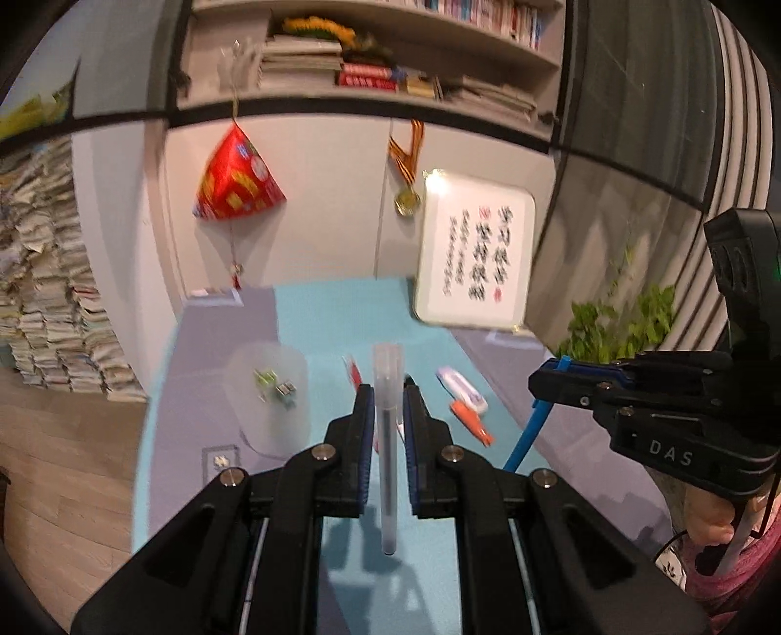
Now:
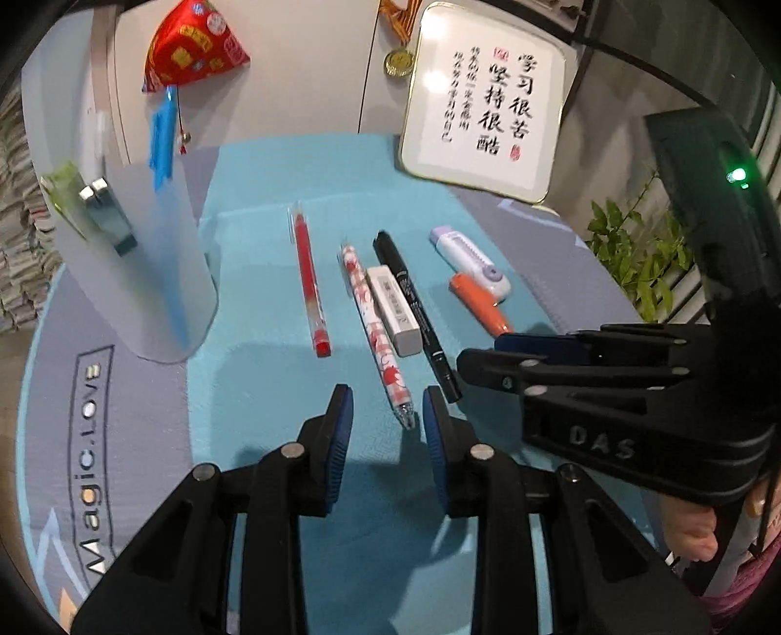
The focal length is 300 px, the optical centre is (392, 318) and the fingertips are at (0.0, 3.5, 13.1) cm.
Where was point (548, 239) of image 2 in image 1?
[522, 360]
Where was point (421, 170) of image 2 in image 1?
[430, 317]
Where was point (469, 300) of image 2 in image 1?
[462, 417]
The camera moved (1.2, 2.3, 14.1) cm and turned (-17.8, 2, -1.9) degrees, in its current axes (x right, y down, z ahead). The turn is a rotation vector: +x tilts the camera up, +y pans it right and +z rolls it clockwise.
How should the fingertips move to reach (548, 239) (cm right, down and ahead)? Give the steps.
In image 1: (522, 360)
Lens distortion: too large to triangulate
Estimated depth ~ 28.8 cm
Right of the camera ~ 17.1 cm
Down from the camera ~ -8.7 cm
From the fingertips = (right, down, depth) - fingertips = (17.1, -8.7, 28.8) - (0.0, 3.5, 13.1) = (17.1, -12.2, 15.7) cm
Between the fingers? no
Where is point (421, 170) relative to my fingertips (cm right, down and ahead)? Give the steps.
In image 1: (430, 317)
Lens distortion: too large to triangulate
Estimated depth ~ 30.2 cm
Right of the camera ~ 3.2 cm
Down from the camera ~ -16.4 cm
From the fingertips = (right, down, depth) - fingertips = (3.2, -16.4, 30.2) - (0.0, 3.5, 13.1) = (3.2, -19.9, 17.1) cm
Between the fingers? no
